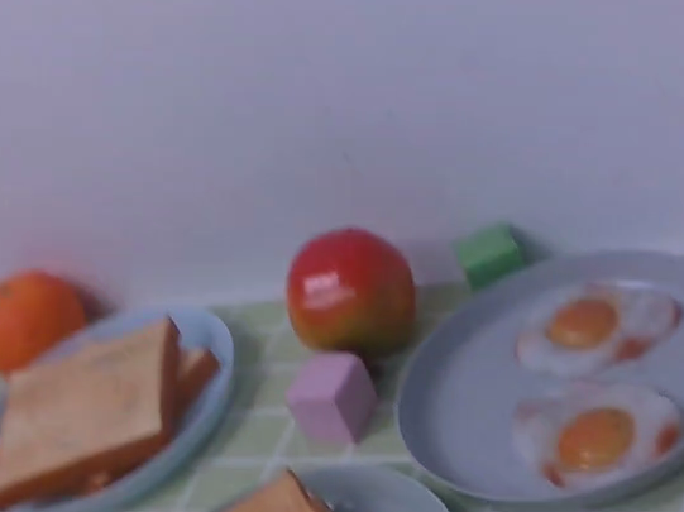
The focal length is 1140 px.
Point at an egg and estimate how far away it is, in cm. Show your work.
Pixel: (592, 432)
Edge pixels: (522, 458), (674, 405)
Size in the image = √((674 − 522)² + (458 − 405)²) = 161 px
Real size ≈ 7.8 cm
Distance from the camera = focal length × real size ÷ size in the image = 1140 × 7.8 ÷ 161 = 55.2 cm
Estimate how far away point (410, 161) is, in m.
0.682
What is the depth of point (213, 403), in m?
0.690
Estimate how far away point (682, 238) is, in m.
0.656
